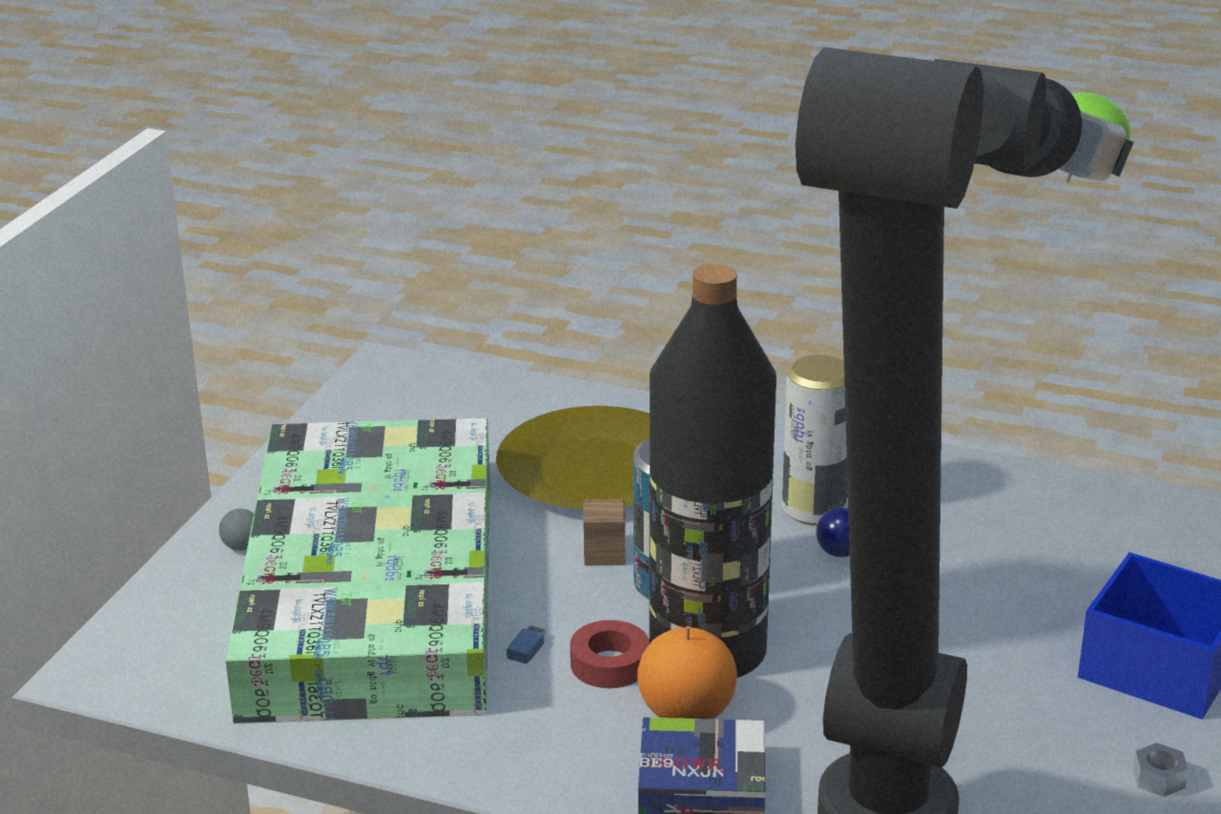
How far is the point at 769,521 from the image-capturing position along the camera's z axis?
1482mm

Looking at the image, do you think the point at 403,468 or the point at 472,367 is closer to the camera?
the point at 403,468

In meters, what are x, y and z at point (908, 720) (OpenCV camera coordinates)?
(0.185, 0.194, 1.288)

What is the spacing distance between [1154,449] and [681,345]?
201.3cm

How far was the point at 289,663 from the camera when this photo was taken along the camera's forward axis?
1.456 metres

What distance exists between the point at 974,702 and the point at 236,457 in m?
1.957

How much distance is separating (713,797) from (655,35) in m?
3.694

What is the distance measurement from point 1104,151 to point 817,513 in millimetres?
369

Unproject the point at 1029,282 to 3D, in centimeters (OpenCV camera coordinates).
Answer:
(75.8, -22.5, 375.9)

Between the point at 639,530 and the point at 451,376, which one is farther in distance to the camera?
the point at 451,376

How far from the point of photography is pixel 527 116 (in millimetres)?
4463

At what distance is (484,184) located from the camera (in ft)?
13.637

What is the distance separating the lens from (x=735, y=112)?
176.07 inches

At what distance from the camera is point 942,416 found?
334.8 cm

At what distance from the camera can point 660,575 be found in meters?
1.493

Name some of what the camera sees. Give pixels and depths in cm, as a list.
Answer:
- nut (1160, 769): 140.3 cm
- ball (834, 532): 163.3 cm

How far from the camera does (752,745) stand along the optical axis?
1412 millimetres

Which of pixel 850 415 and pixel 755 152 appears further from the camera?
pixel 755 152
